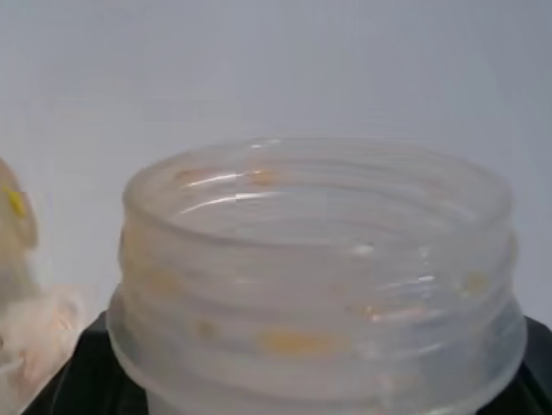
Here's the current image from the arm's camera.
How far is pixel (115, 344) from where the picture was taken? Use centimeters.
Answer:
Approximately 7.1 cm.
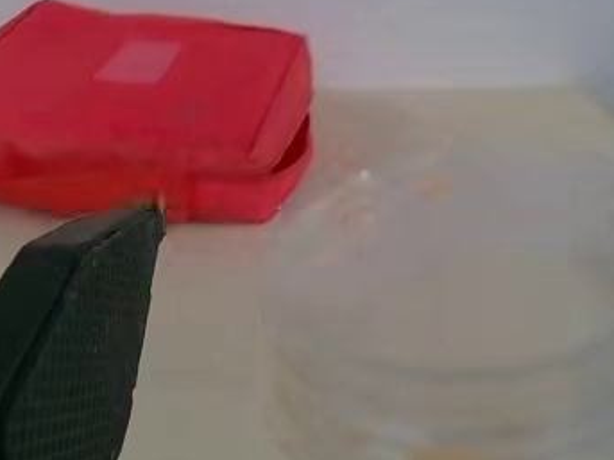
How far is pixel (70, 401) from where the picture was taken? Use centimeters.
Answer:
Approximately 7.0 cm.
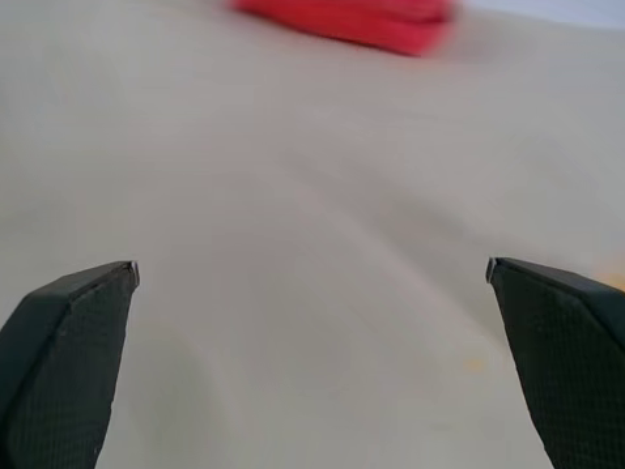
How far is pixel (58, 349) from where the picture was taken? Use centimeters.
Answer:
Approximately 6.6 cm.
